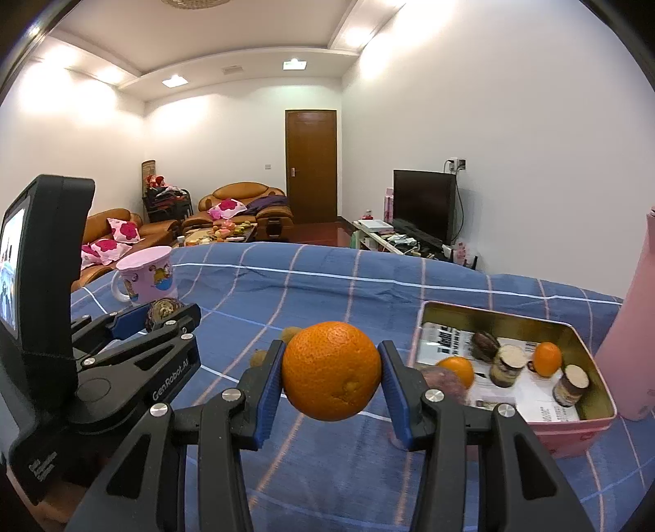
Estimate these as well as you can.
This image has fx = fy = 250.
[request] At what distance from the camera does the spot at pixel x=371, y=305 appear?
[reply] about 0.30 meters
[request] What distance is the spot at pixel x=325, y=108 from the camera at?
[reply] about 3.63 meters
[request] How far is the spot at pixel x=280, y=224 from me, looking through this camera?
[reply] about 3.22 meters
[request] Compared with the spot at pixel x=405, y=89, is the spot at pixel x=201, y=167 closer to the camera? (Y/N)
[reply] N
[request] I need to know which is nearer the camera, the spot at pixel x=435, y=142 or the spot at pixel x=188, y=465.
[reply] the spot at pixel x=188, y=465
